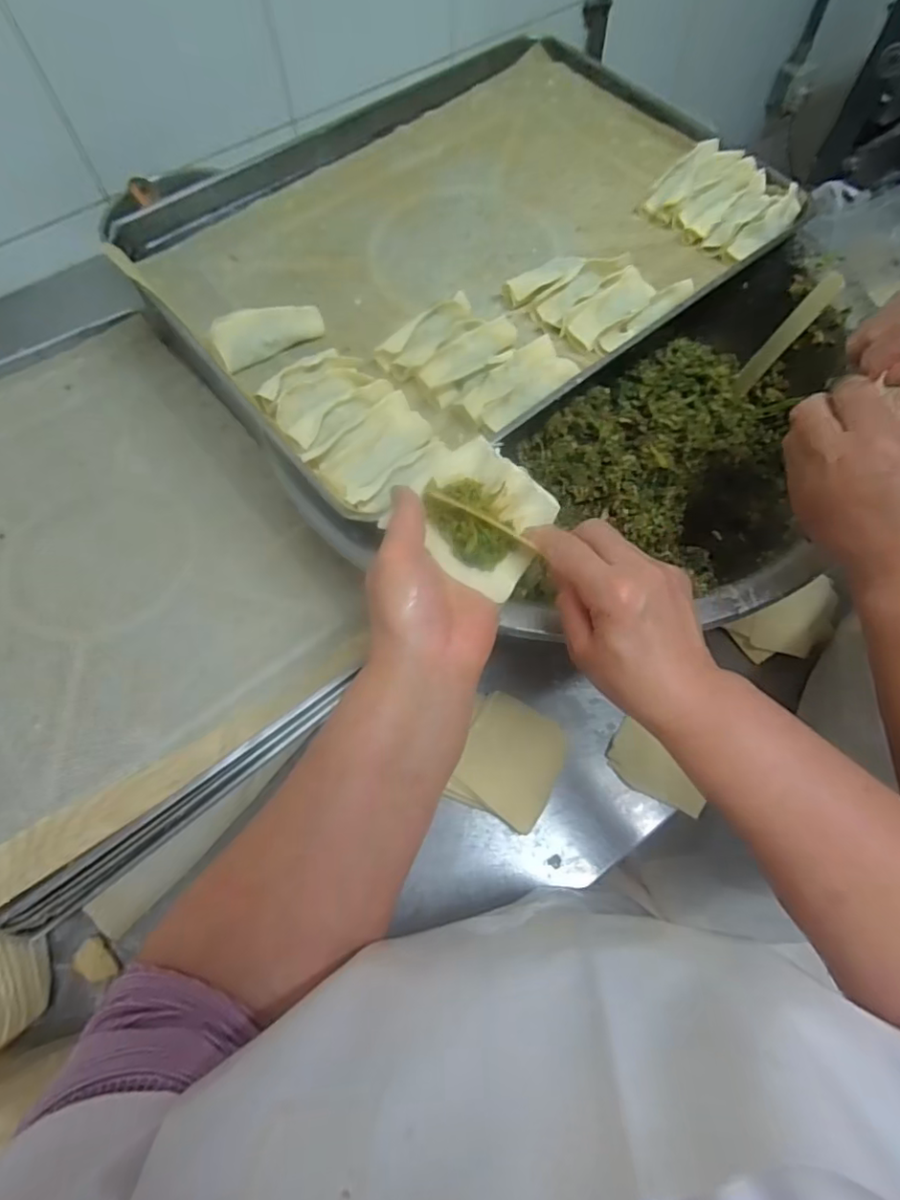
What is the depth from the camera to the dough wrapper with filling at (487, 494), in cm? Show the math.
Opposite edges: (409, 482), (527, 571)
Real size parallel to the image plane: about 9.4 cm
Size in pixels = sqrt((527 - 409)^2 + (571 - 482)^2) = 148 px
Focal length: about 590 px
Distance from the camera = focal length * real size / size in pixels = 590 * 9.4 / 148 = 37.5 cm
